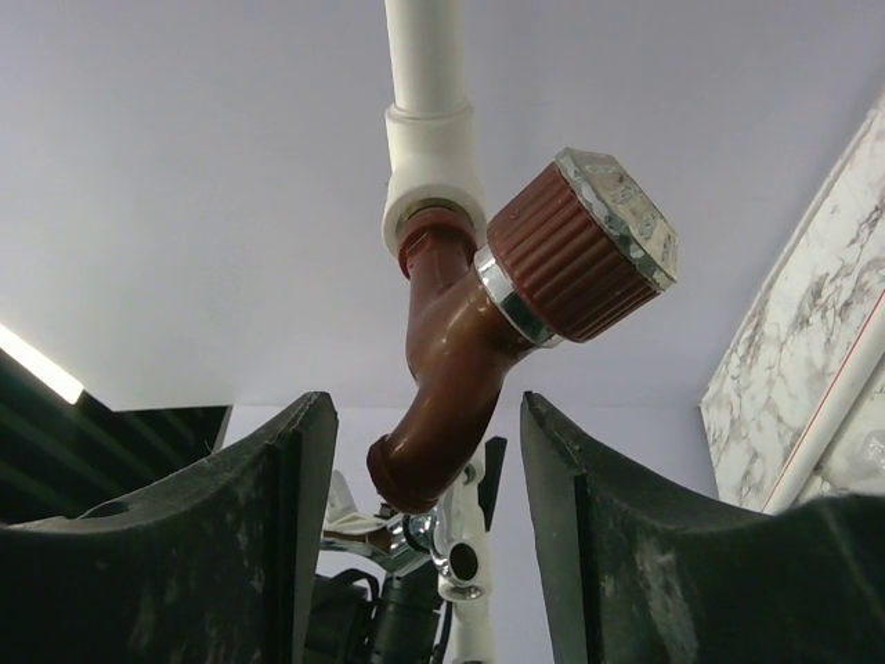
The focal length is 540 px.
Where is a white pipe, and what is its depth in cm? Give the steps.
Position in the image: (432, 137)
Edge pixels: (387, 127), (473, 127)
Apparent size = 473 − 387 = 86 px
Actual size ≈ 3.2 cm
Distance = focal length × actual size / apparent size = 540 × 3.2 / 86 = 20.1 cm
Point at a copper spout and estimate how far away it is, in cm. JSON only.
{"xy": [462, 346], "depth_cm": 13.9}
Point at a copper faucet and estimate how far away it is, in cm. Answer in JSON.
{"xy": [578, 252], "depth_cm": 11.6}
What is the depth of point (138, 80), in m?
0.545
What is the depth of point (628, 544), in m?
0.059
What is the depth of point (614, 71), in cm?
51.7
